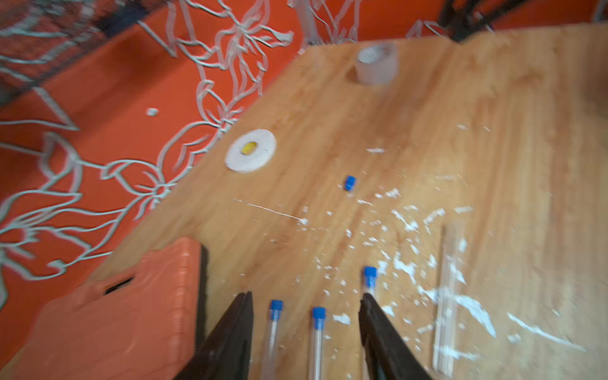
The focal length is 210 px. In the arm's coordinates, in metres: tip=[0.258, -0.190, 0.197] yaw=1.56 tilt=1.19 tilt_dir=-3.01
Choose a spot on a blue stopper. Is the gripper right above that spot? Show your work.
Blue stopper: at (349, 184)
Spot straight below the gripper: (365, 344)
Gap right in the picture: about 0.010 m, ignoring height (the point only appears left of the landing spot because of the viewpoint)
Gap up in the picture: about 0.197 m
Picture right, in the arm's axes = (cos(yaw), sin(yaw)) = (cos(1.56), sin(1.56)) = (0.011, 1.000)
Picture up, in the arm's axes = (-sin(yaw), cos(yaw)) = (-1.000, 0.011)
Move = gap right * picture right + gap up * picture up = 0.010 * (0.011, 1.000) + 0.197 * (-1.000, 0.011) = (-0.197, 0.012) m
New position = tip + move = (0.258, -0.190) + (-0.197, 0.012) = (0.061, -0.178) m
Length of the move = sqrt((-0.197)^2 + 0.012^2) = 0.197 m
Lined up (within 0.02 m)? 0.197 >= 0.02, so no
